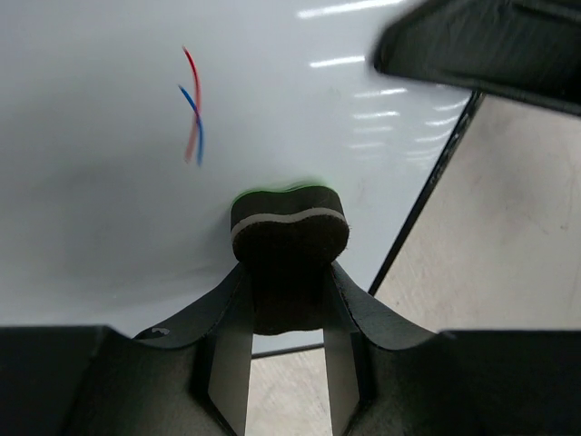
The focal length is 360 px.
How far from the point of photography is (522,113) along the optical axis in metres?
0.299

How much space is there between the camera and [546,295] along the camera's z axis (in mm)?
311

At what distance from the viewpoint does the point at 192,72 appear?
0.095 meters

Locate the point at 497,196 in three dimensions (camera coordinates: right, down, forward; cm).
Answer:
(17.0, -2.2, 29.2)

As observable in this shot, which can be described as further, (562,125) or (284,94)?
(562,125)

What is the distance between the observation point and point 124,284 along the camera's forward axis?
14.1cm

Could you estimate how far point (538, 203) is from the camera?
0.306 metres

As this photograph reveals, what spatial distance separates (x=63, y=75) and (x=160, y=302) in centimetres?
9.7

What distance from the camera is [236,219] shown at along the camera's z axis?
118 millimetres

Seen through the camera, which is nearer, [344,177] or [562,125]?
[344,177]

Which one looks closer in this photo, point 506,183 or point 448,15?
point 448,15

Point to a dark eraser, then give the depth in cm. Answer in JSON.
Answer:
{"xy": [289, 228], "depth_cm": 11.5}

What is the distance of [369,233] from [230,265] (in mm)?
62

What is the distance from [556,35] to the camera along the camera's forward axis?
0.100m

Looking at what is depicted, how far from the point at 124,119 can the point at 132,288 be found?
0.075m

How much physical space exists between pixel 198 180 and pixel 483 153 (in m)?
0.255

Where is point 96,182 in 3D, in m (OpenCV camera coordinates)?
(-0.060, -0.013, 0.107)

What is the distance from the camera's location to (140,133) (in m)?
0.100
